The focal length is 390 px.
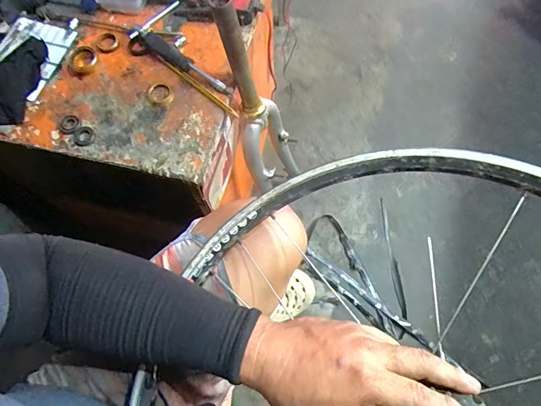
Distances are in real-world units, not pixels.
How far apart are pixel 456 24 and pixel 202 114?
1037 mm

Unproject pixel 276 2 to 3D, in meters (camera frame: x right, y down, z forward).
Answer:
(0.018, -0.567, 1.104)

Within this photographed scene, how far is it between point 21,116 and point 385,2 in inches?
45.14

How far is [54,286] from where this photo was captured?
364mm

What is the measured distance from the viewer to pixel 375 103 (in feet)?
3.766

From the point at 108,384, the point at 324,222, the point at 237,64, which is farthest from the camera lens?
the point at 324,222

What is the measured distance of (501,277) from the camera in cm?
100.9

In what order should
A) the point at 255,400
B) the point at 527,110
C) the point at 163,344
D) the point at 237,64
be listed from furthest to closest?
the point at 527,110, the point at 255,400, the point at 237,64, the point at 163,344

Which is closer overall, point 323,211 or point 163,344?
point 163,344

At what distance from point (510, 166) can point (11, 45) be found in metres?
0.698

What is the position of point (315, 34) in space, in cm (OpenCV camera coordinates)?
(14.0, -53.0, 123.1)

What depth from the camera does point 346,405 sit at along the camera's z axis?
0.974ft

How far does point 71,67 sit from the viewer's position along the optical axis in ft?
1.960

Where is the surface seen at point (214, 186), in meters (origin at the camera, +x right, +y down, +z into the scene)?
(-0.095, -0.028, 0.665)

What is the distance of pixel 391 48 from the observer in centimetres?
120.0

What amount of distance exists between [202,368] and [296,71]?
99.7 centimetres

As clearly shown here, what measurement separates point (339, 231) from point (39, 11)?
76.4 centimetres

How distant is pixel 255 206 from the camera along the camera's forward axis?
0.436m

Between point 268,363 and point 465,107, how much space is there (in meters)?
1.004

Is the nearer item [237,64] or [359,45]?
[237,64]

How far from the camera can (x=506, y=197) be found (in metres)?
0.980

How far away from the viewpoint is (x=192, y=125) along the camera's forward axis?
1.876 feet

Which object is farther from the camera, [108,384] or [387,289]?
[387,289]
